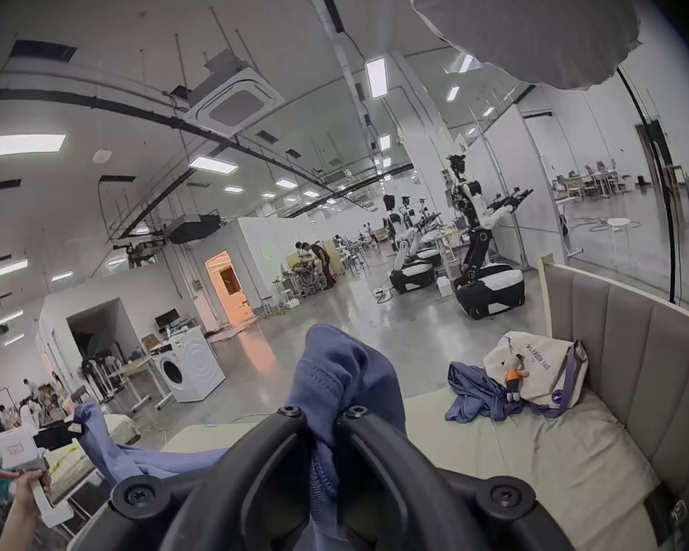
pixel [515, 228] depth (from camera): 263.6 centimeters.
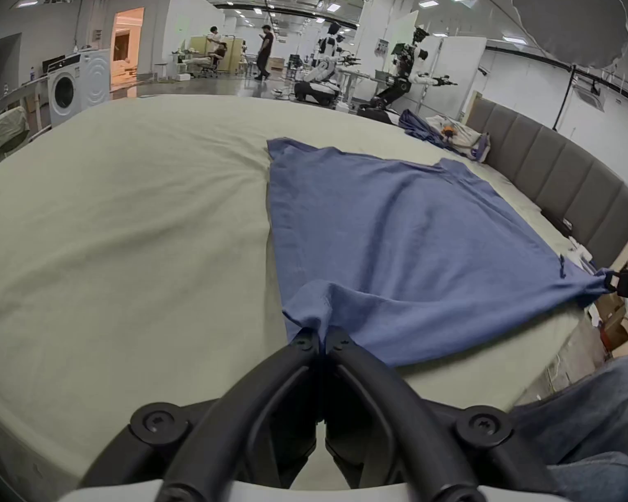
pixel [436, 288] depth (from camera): 22.6 centimeters.
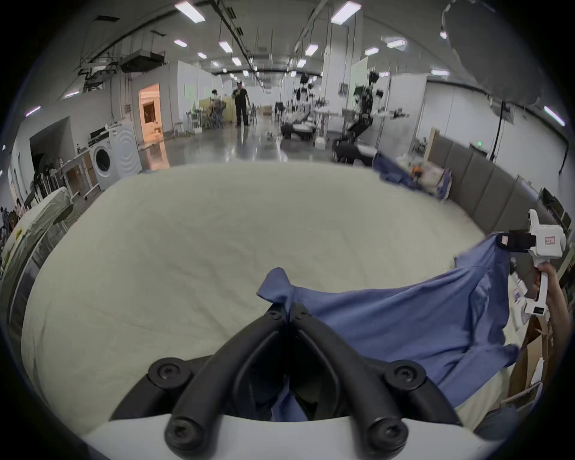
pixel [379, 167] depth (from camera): 87.2 centimeters.
